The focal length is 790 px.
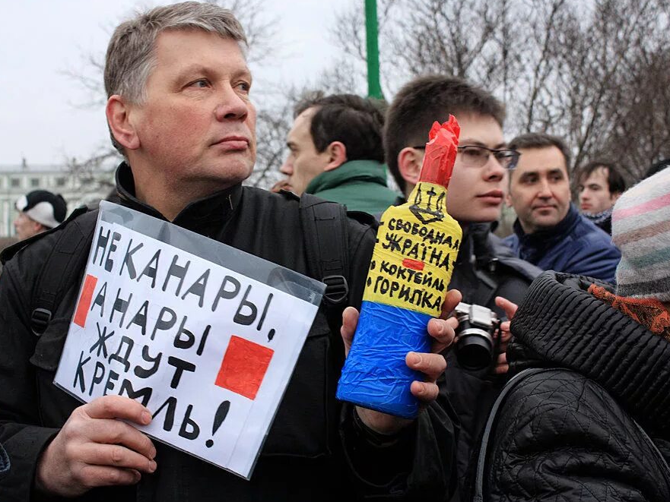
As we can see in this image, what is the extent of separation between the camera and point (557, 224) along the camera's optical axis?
480 centimetres

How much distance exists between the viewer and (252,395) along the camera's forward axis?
6.31 feet

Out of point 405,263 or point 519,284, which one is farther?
point 519,284

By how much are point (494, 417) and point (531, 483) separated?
9.6 inches

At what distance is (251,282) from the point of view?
77.2 inches

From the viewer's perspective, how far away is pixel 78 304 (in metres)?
2.12

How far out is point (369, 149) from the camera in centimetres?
448

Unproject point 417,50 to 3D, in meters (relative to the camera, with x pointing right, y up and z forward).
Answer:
(1.57, 3.81, 14.99)

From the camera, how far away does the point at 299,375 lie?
6.81 ft

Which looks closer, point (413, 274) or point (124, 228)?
point (413, 274)

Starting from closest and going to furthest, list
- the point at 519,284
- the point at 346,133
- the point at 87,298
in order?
the point at 87,298
the point at 519,284
the point at 346,133

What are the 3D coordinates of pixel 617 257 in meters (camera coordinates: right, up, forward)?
(1.64, -0.04, 4.58)

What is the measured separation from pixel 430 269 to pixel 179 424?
0.73m

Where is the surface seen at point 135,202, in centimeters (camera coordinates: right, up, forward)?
(-59, 14, 231)

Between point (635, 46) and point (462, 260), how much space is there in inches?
469

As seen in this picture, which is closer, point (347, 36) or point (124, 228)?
point (124, 228)

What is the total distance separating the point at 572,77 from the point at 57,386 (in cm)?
1411

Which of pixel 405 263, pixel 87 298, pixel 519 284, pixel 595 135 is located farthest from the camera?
pixel 595 135

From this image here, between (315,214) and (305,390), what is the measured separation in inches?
20.1

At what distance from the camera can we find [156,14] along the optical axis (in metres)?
2.45

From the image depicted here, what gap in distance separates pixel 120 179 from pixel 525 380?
4.52 ft

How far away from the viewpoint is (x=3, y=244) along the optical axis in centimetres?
4829

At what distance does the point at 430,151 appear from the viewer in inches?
72.2
